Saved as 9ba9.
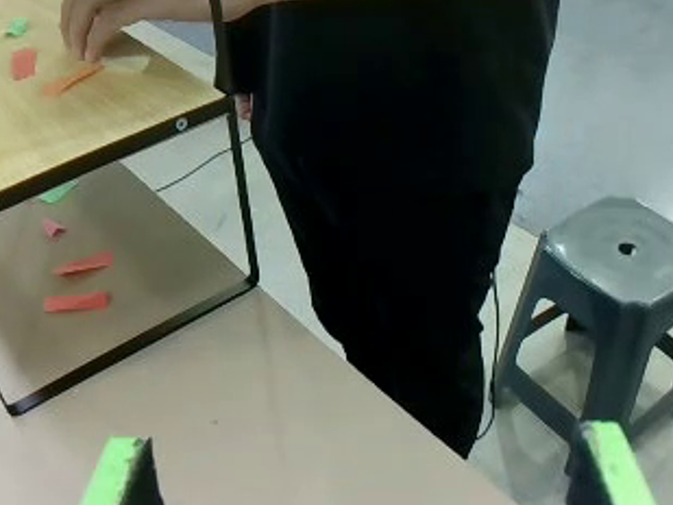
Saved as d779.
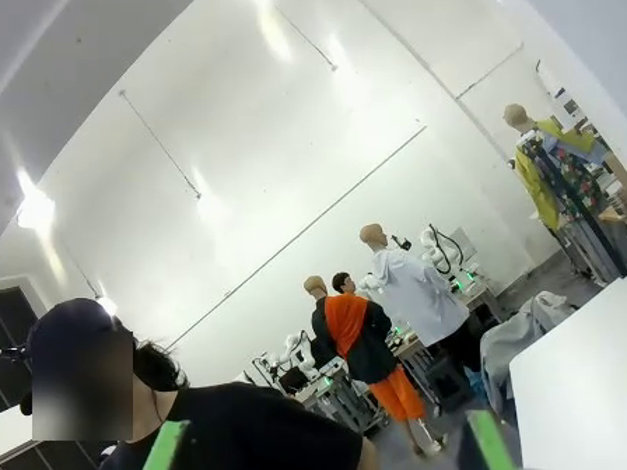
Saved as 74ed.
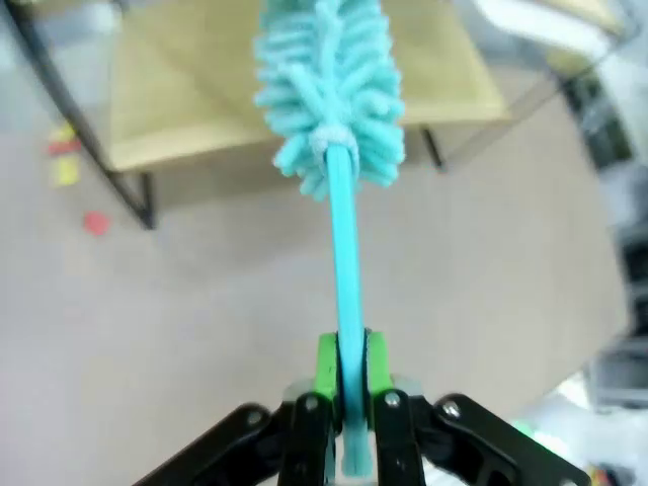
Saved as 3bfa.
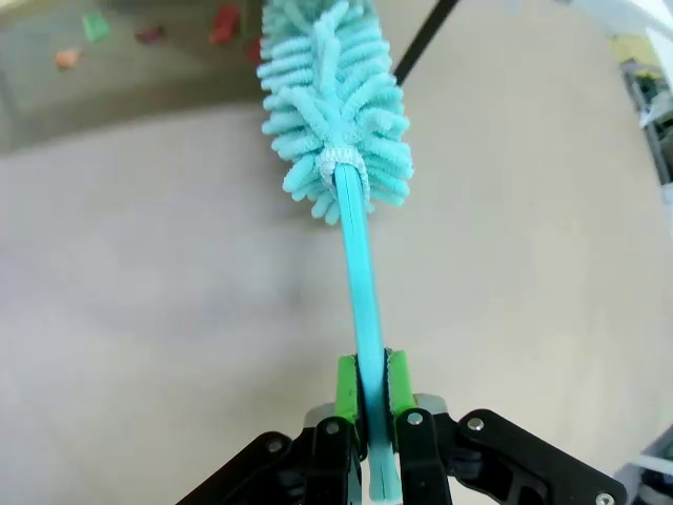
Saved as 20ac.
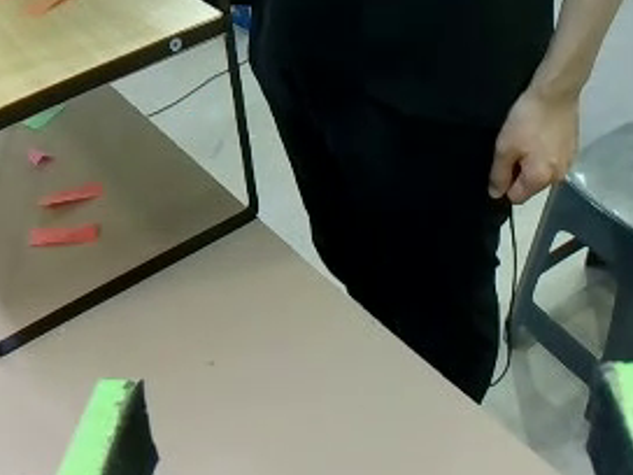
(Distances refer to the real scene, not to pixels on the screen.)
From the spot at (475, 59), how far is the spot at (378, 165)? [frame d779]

About 1842 mm

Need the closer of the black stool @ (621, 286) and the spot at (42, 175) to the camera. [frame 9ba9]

The spot at (42, 175)

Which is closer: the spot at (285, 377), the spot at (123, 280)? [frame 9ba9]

The spot at (285, 377)

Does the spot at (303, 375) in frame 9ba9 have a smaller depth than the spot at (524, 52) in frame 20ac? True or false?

True

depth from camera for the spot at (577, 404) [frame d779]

About 1020 mm

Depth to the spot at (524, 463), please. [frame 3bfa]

About 78 mm

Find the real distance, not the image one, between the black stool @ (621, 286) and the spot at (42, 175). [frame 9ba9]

About 992 mm

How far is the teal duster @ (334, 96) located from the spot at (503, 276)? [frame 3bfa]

About 218 mm

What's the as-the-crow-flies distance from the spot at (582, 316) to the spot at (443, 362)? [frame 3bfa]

About 162 mm

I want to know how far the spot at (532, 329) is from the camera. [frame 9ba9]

About 1444 mm

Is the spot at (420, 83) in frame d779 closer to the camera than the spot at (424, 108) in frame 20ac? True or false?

False

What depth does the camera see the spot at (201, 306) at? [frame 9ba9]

About 572 mm

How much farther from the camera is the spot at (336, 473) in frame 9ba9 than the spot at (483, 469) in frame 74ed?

374 mm

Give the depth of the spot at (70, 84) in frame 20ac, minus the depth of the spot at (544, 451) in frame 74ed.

372 mm

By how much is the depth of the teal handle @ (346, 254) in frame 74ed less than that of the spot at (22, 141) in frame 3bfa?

73 mm

